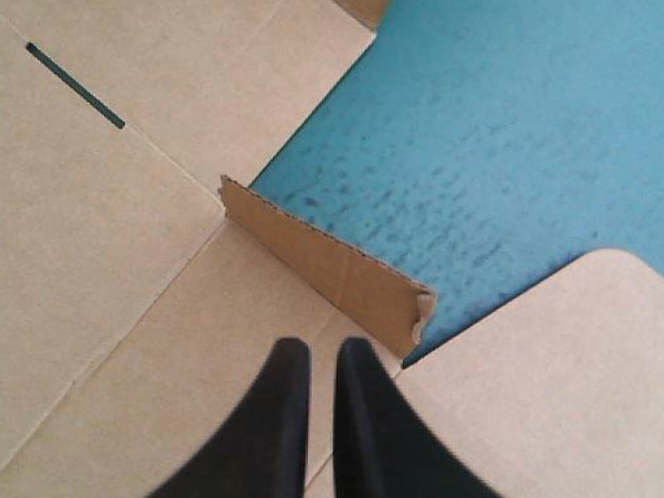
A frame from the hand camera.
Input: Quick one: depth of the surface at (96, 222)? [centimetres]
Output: 28.2 centimetres
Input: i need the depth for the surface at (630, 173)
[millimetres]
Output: 283 millimetres
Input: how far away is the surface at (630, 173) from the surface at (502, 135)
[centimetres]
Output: 5.7 centimetres
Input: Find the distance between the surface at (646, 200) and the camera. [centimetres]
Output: 28.2 centimetres
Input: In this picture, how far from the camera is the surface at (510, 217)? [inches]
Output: 11.1 inches
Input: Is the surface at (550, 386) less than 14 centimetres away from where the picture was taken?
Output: no
